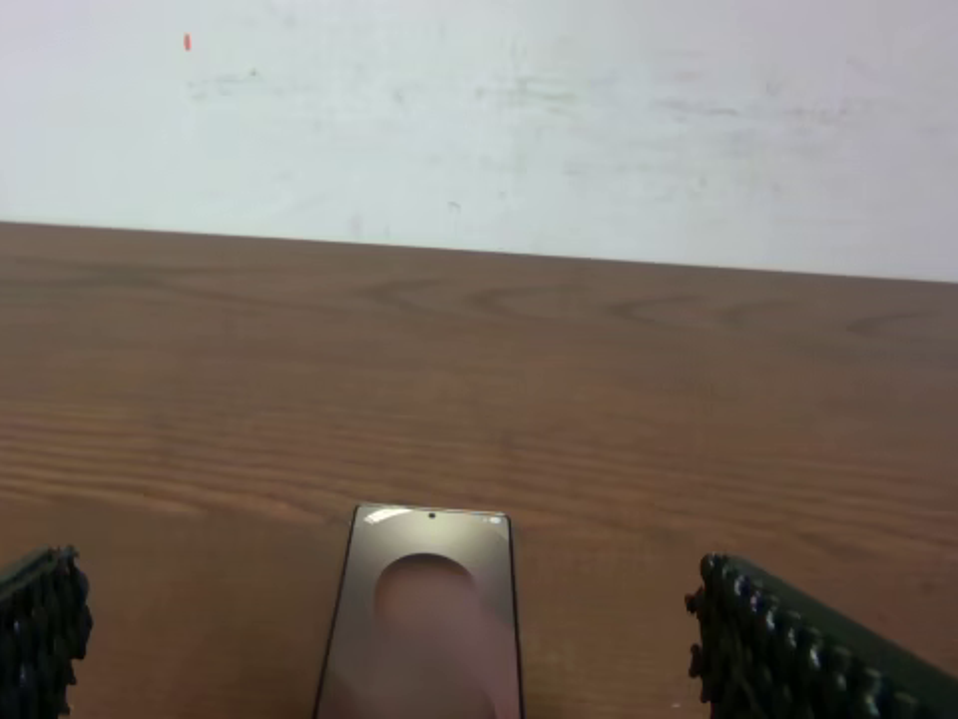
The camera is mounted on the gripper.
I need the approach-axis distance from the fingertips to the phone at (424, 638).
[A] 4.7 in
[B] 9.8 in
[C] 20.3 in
A

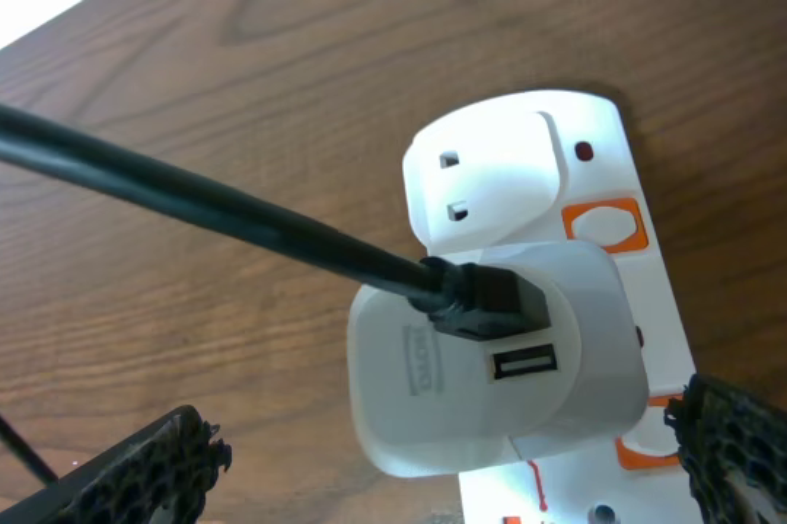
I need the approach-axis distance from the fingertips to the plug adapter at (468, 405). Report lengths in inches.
0.2 in

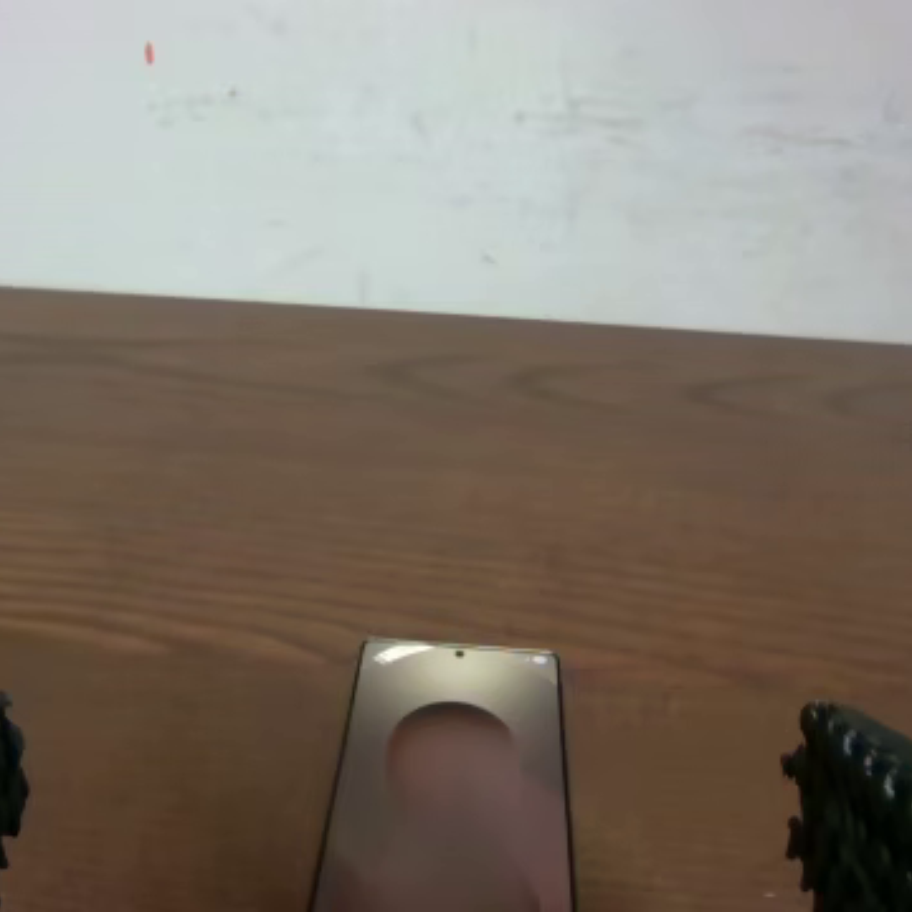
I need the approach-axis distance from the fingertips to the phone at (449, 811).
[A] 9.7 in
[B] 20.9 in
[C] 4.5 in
C

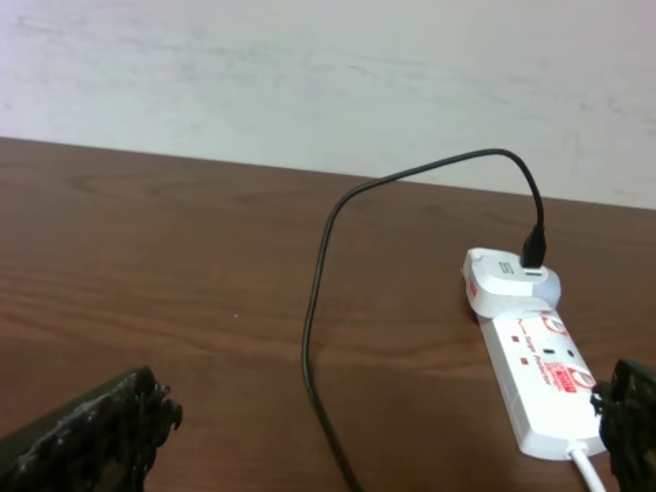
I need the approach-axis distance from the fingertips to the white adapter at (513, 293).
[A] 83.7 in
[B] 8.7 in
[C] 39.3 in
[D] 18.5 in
B

